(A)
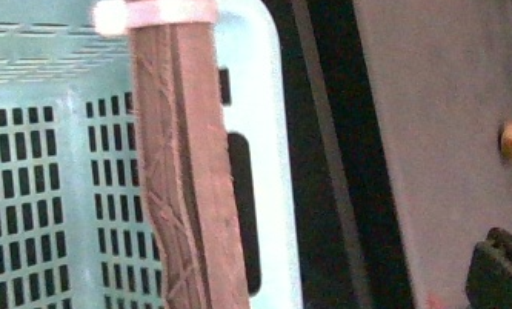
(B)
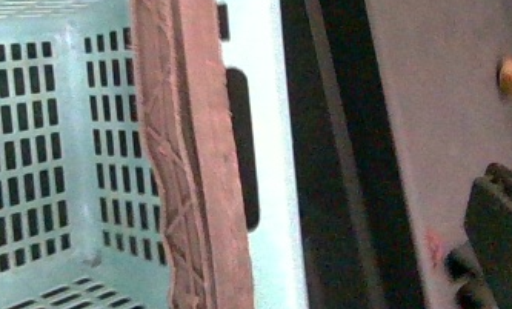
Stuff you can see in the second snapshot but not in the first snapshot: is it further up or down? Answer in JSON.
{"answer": "down"}

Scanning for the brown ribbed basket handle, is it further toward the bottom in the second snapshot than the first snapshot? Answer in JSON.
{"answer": "no"}

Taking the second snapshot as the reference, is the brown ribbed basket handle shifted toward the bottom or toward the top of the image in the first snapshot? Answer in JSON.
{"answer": "toward the bottom"}

